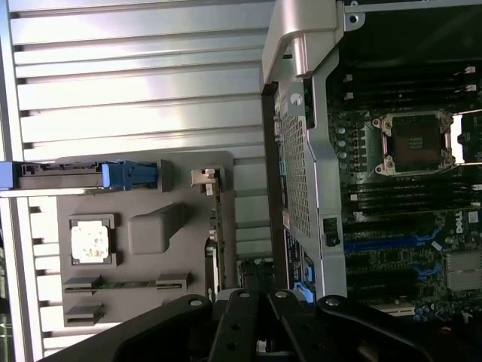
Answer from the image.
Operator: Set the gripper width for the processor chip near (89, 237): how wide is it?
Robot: 4.4 cm
